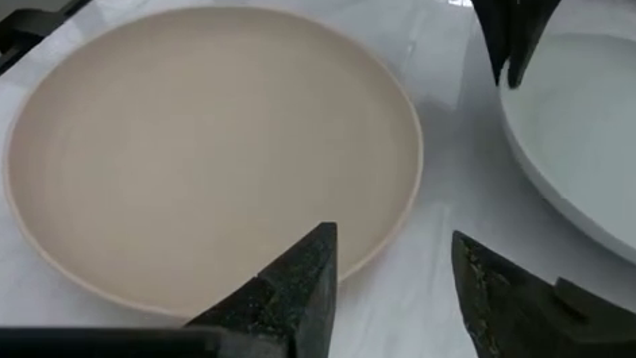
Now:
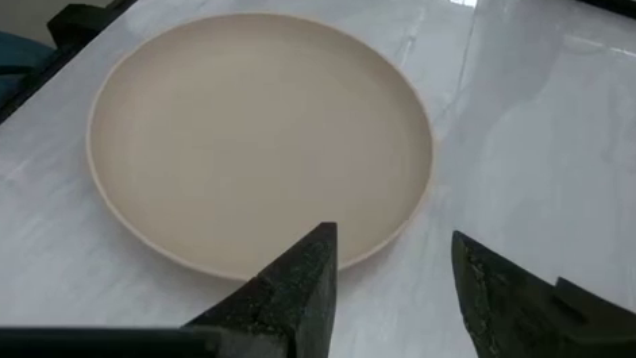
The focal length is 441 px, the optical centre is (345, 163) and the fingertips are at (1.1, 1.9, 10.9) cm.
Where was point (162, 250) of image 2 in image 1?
[93, 288]
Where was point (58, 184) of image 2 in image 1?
out of view
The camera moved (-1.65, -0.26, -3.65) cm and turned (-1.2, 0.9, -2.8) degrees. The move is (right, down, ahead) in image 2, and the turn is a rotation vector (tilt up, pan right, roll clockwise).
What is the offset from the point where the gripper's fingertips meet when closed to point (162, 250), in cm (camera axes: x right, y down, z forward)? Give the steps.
Match in image 1: (93, 288)
Lens distortion: small
Without the rotation = (93, 288) rotated by (1.2, -0.9, 2.8) degrees = (80, 267)
Shift in x = 80 - 162 = -82 px
Pixels from centre = 80 - 345 = -265 px
Depth = (focal length * move right - pixels from centre * move ahead) / shift = (441 * (-1.65) - (-265) * (-3.65)) / (-82) = (-727.65 - 967.25) / (-82) = -1694.9 / (-82) = 20.7 cm
Right of the camera = (x - centre x) * depth / focal length = (162 - 345) * 20.7 / 441 = -8.6 cm
Down from the camera = (y - centre y) * depth / focal length = (250 - 163) * 20.7 / 441 = 4.1 cm
From the fingertips = (right, down, depth) - fingertips = (-8.6, 4.1, 20.7) - (1.1, 1.9, 10.9) = (-9.7, 2.2, 9.8) cm
Between the fingers? no
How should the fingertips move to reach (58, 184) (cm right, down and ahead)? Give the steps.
Match in image 1: out of view, so can't triangulate
Estimated depth ≈ 23.8 cm
Right of the camera ≈ -15.7 cm
Down from the camera ≈ 1.2 cm
From the fingertips = (right, down, depth) - fingertips = (-15.7, 1.2, 23.8) - (1.1, 1.9, 10.9) = (-16.8, -0.7, 12.9) cm
Between the fingers? no
